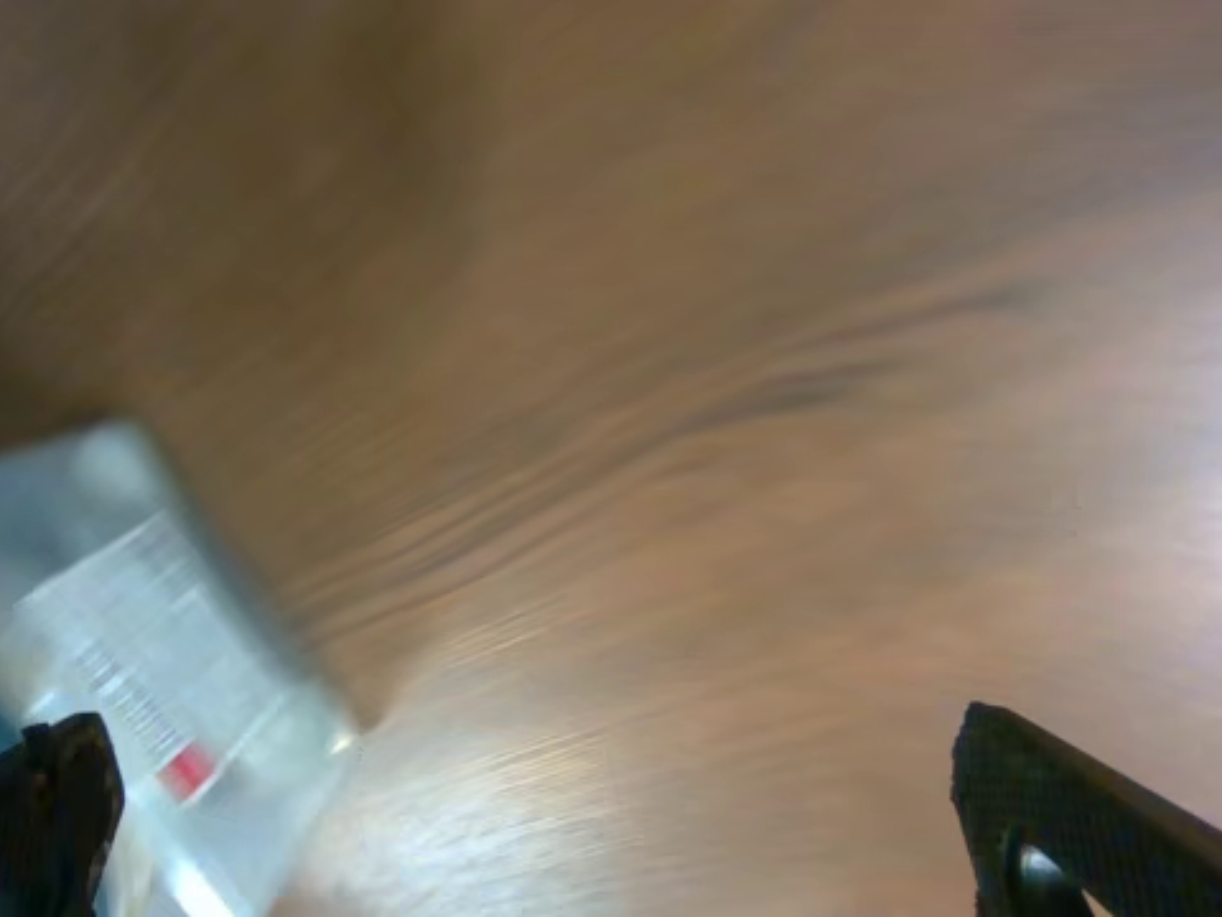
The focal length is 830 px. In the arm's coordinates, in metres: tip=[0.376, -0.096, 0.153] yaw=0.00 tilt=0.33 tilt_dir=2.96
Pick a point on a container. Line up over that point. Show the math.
Container: at (31, 564)
Spot straight below the gripper: (699, 381)
Gap right in the image ≈ -0.190 m
Gap up in the image ≈ -0.057 m
Image right, in the arm's axes = (cos(yaw), sin(yaw)) = (cos(0.00), sin(0.00)) = (1.000, 0.000)
Image up, in the arm's axes = (-sin(yaw), cos(yaw)) = (0.000, 1.000)
Move = gap right · image right + gap up · image up = -0.190 · (1.000, 0.000) + (-0.057) · (0.000, 1.000) = (-0.190, -0.057) m
New position = tip + move = (0.376, -0.096) + (-0.190, -0.057) = (0.186, -0.153) m
Distance to move = √((-0.190)² + (-0.057)²) = 0.198 m
Lined up before moving (within 0.02 m)? 0.198 ≥ 0.02, so no
